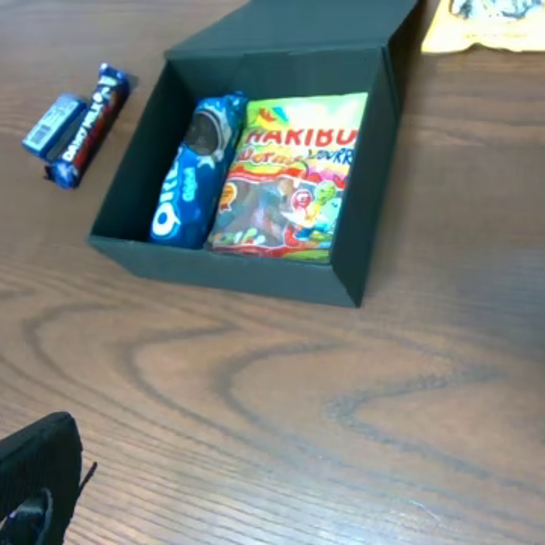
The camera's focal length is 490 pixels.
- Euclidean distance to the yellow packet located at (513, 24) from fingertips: 432 mm
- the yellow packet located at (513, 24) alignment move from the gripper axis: right: 167 mm, up: 89 mm
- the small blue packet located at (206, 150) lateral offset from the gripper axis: left: 93 mm
